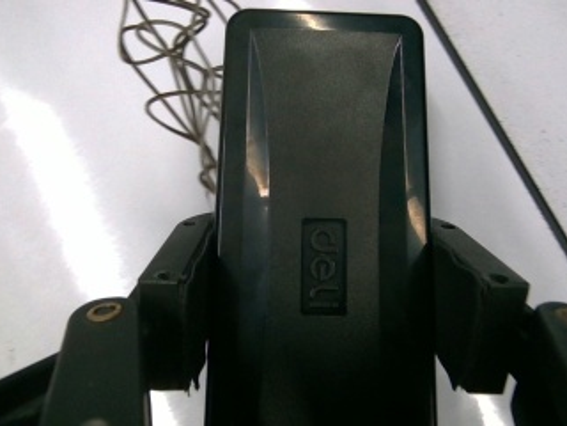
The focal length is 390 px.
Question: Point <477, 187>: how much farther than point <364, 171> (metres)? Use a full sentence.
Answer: Seen from the camera, point <477, 187> lies further off than point <364, 171> by about 0.044m.

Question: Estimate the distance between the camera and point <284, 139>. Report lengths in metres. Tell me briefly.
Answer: From the viewpoint of this photo, point <284, 139> is 0.079m away.

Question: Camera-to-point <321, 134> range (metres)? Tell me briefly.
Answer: From the viewpoint of this photo, point <321, 134> is 0.079m away.

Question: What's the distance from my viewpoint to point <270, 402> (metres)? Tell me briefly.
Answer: The depth of point <270, 402> is 0.071m.

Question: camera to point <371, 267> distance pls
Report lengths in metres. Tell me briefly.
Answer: The picture puts point <371, 267> at a depth of 0.075m.

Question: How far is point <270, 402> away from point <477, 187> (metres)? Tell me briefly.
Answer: The straight-line distance between point <270, 402> and point <477, 187> is 0.092m.

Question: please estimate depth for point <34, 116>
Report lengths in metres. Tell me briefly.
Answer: The estimated depth of point <34, 116> from the camera is 0.116m.

